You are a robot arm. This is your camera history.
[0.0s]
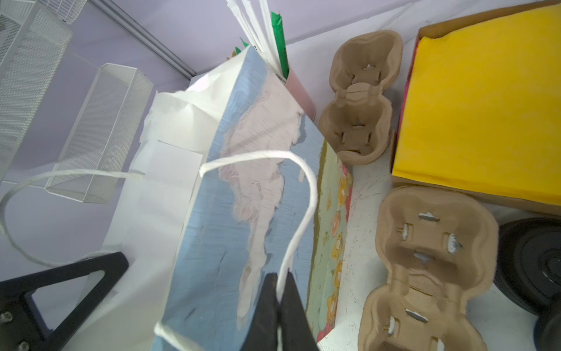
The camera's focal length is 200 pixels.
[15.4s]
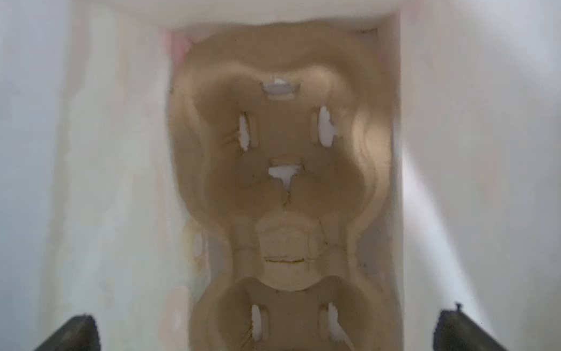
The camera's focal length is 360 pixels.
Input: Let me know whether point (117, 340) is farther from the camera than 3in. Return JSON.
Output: {"result": true}
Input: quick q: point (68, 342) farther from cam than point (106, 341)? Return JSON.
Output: {"result": false}
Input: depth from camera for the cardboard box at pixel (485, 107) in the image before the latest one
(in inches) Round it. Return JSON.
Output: {"result_in": 9}
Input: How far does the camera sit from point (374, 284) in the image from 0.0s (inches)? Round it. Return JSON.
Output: {"result_in": 11}
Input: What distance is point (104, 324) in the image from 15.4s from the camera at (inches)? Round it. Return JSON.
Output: {"result_in": 5}
